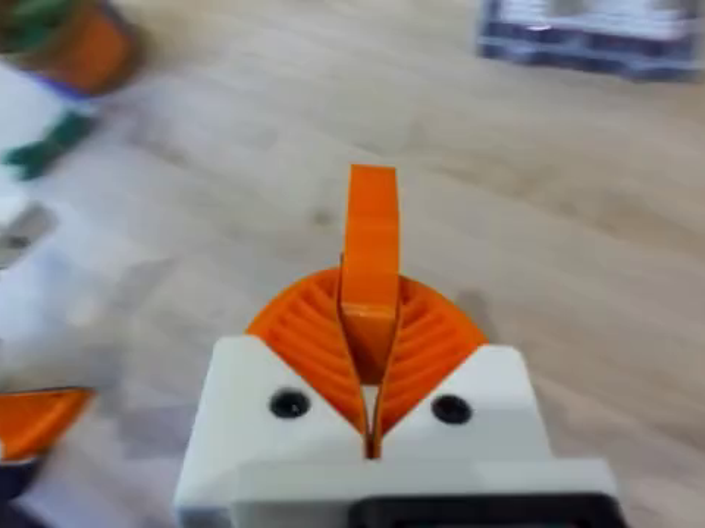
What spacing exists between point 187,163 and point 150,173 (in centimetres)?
4.1

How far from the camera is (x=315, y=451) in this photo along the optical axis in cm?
12.7

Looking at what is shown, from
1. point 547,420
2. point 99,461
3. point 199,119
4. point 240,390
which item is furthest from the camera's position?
point 199,119

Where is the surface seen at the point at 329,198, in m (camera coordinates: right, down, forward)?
(-0.021, -0.061, 0.501)

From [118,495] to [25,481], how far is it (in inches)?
3.72

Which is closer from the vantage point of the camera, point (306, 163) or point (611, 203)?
point (611, 203)

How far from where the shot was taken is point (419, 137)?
0.499m

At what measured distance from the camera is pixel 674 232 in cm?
43.6

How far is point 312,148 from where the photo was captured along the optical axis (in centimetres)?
51.7

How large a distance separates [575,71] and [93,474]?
0.571m

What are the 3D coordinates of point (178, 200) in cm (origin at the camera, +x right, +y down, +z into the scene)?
(-17.3, -6.3, 53.3)

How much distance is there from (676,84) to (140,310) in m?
0.528

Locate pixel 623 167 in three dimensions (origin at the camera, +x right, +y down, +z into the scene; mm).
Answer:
(231, -82, 457)

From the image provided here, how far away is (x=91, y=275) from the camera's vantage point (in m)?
0.530

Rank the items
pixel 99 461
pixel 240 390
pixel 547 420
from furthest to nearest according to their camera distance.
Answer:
pixel 99 461 > pixel 547 420 > pixel 240 390

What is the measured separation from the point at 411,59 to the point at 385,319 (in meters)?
0.411

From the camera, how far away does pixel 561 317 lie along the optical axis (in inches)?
17.17

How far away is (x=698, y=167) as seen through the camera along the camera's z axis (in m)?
0.445

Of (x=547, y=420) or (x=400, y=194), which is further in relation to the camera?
(x=400, y=194)

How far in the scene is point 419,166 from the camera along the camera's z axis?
0.492 metres

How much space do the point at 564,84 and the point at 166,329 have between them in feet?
1.412

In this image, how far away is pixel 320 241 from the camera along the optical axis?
493mm
